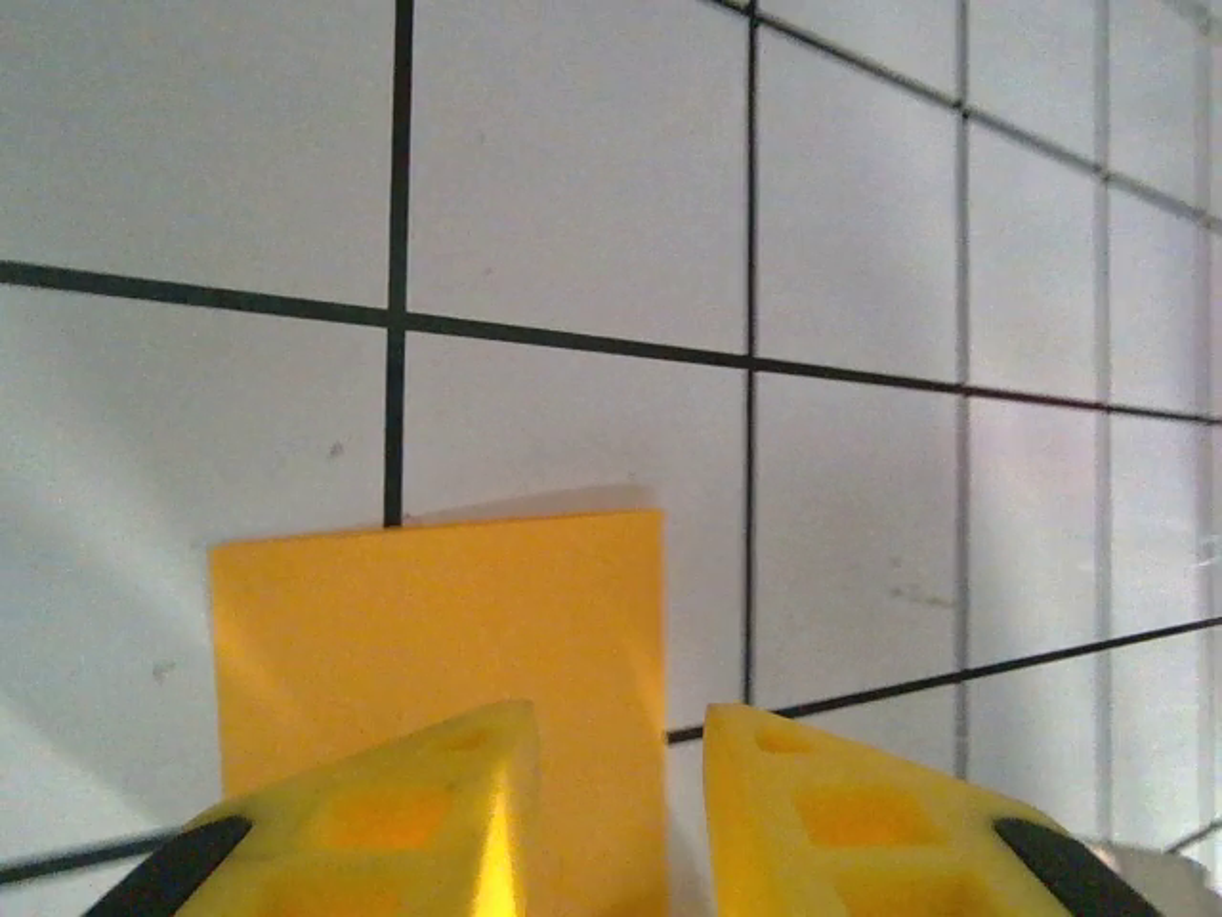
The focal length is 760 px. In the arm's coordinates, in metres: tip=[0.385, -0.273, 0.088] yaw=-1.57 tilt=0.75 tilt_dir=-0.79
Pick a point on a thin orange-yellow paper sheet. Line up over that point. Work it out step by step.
Thin orange-yellow paper sheet: at (358, 639)
Where the gripper would land: (408, 637)
Offset right in the image ≈ -0.010 m
Offset up in the image ≈ 0.000 m
Image right, in the arm's axes = (cos(yaw), sin(yaw)) = (cos(-1.57), sin(-1.57)) = (0.001, -1.000)
Image up, in the arm's axes = (-sin(yaw), cos(yaw)) = (1.000, 0.001)
Move = offset right × image right + offset up × image up = -0.010 × (0.001, -1.000) + 0.000 × (1.000, 0.001) = (0.000, 0.010) m
Goal = tip + move = (0.385, -0.273) + (0.000, 0.010) = (0.385, -0.263) m
Distance to move = √(0.000² + 0.010²) = 0.010 m
Lined up before the move (within 0.02 m)? 0.010 < 0.02, so yes
